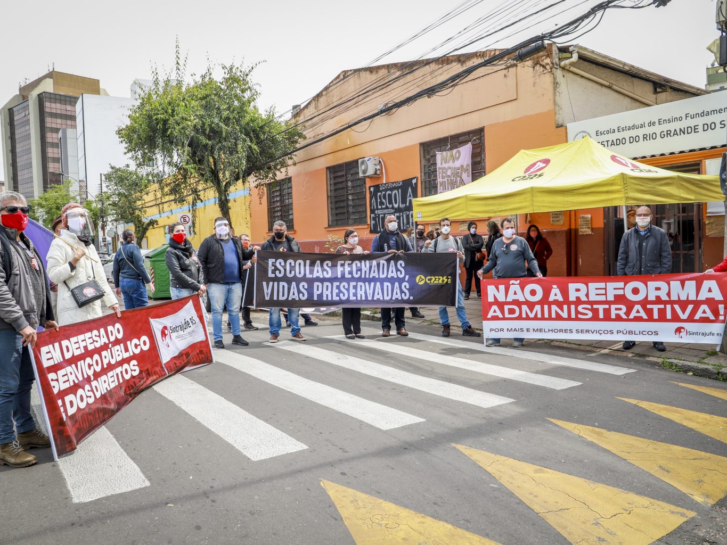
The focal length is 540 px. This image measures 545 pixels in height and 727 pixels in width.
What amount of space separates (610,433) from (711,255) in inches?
325

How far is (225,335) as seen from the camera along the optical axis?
973 centimetres

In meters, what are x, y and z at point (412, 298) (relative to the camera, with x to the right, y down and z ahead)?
(0.85, 0.46, 9.34)

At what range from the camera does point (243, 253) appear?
30.7ft

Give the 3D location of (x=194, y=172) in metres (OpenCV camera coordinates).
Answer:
(-5.62, -3.31, 17.94)

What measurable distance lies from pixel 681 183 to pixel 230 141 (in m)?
14.0

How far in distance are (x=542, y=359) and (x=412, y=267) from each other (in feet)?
9.62

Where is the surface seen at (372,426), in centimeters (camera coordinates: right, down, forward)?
(8, 135, 475)

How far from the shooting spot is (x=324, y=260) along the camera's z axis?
9365 mm

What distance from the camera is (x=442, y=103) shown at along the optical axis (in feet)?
50.8

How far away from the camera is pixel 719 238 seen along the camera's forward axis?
1059 centimetres

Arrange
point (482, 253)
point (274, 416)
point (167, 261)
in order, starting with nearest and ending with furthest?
1. point (274, 416)
2. point (167, 261)
3. point (482, 253)

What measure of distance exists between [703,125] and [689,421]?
804cm

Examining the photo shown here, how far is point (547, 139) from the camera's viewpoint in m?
12.8

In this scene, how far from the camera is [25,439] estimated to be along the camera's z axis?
446cm

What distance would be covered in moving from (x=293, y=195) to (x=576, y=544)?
66.7 feet

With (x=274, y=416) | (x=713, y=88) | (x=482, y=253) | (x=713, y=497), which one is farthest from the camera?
(x=713, y=88)

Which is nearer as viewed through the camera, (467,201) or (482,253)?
(467,201)

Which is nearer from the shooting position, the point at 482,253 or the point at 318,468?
the point at 318,468

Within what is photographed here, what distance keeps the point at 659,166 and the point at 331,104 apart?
39.5 ft

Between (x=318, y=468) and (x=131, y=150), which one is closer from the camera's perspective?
(x=318, y=468)

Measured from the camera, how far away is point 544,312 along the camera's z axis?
7.91 meters

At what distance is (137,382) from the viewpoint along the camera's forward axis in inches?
219
